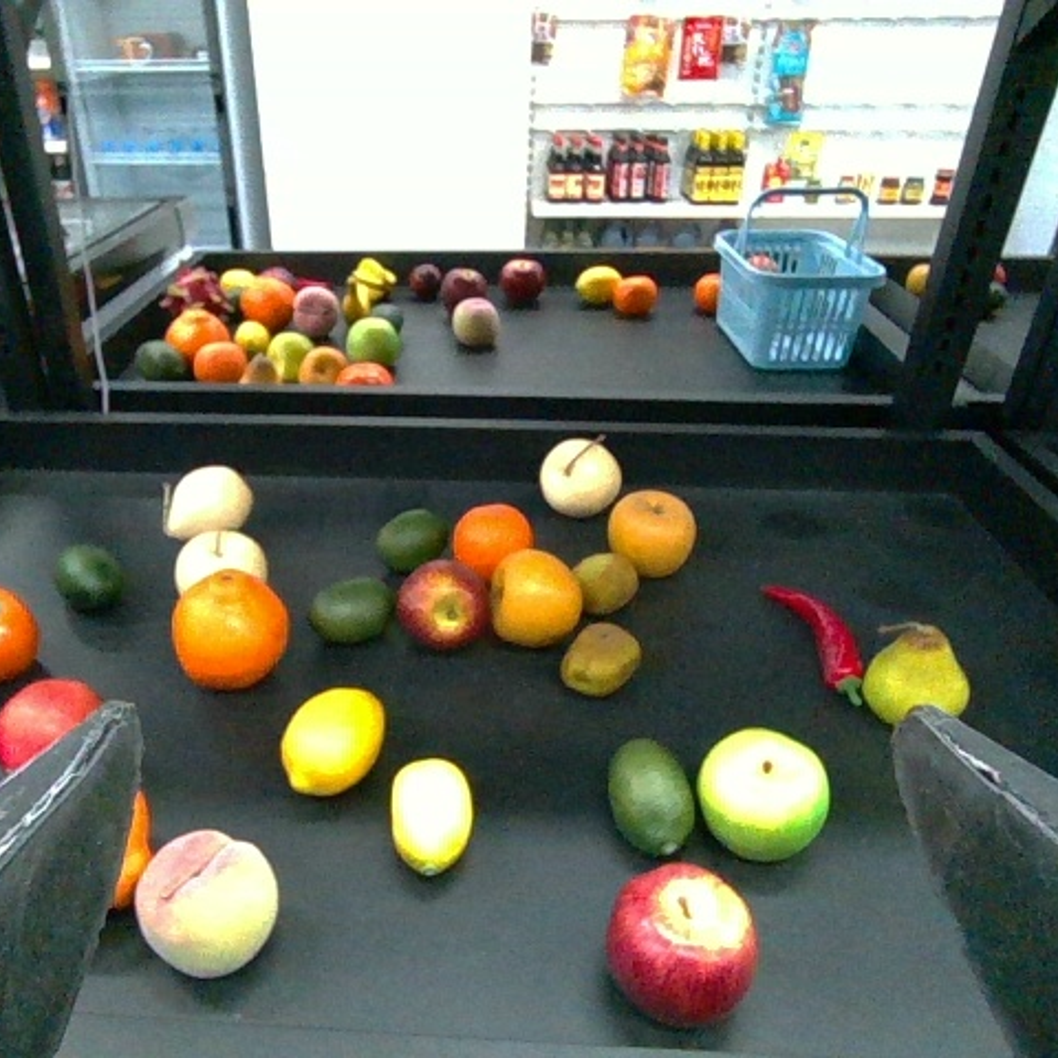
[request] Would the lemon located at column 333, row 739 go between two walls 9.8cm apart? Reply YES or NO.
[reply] YES
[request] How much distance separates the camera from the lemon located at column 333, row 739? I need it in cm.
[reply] 62.1cm
